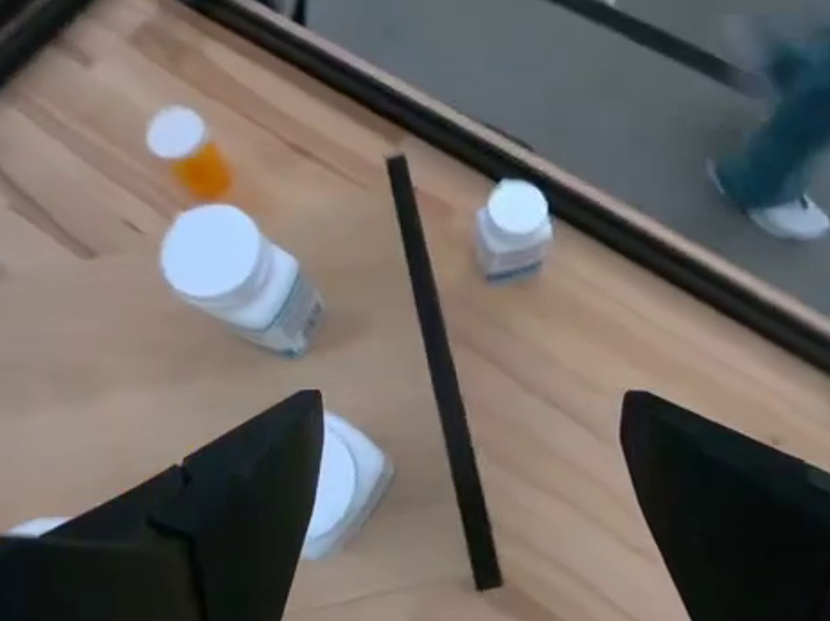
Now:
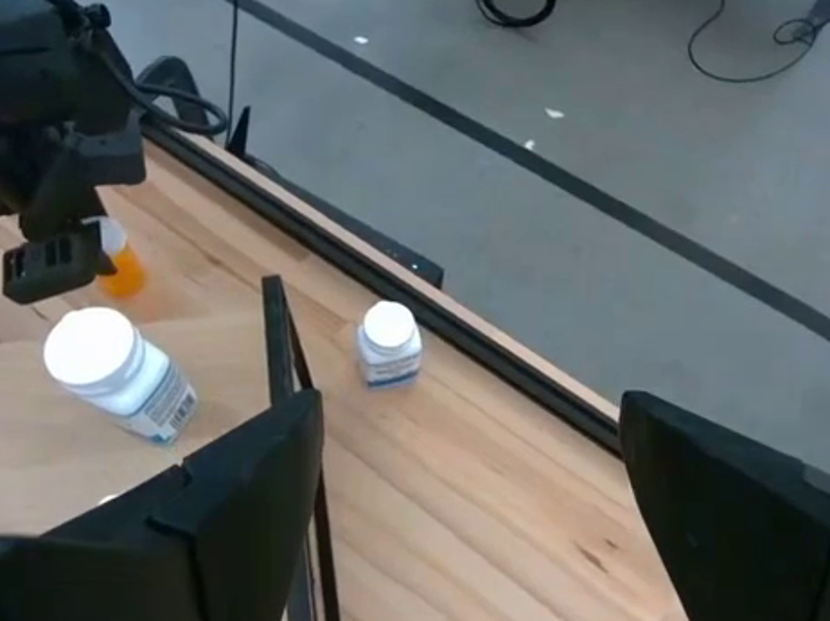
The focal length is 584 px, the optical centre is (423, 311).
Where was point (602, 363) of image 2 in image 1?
[700, 242]
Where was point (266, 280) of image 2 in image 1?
[392, 162]
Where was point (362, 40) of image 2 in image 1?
out of view
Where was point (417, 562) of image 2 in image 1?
[560, 467]
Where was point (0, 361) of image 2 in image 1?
[107, 277]
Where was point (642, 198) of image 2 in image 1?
[744, 51]
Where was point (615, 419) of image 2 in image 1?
[779, 303]
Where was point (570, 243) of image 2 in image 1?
[661, 111]
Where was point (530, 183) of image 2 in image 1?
[613, 46]
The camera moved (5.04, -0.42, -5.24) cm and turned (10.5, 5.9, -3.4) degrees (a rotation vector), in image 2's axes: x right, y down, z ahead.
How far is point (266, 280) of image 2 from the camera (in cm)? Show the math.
In image 1: (392, 162)
Lens distortion: small
With the camera's turn undone = (392, 162) rotated by (-10.5, -5.9, 3.4) degrees = (338, 268)
Disparity in x = 338 - 266 = 72 px
Pixels from centre = 338 - 423 = -85 px
Depth = (focal length · move right - pixels from centre · move ahead) / disparity = (584 · 5.04 - (-85) · (-5.24)) / 72 = (2943.36 - 445.4) / 72 = 2497.96 / 72 = 34.7 cm
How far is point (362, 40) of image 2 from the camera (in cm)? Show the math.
In image 1: out of view, so can't triangulate
Depth ≈ 200.9 cm
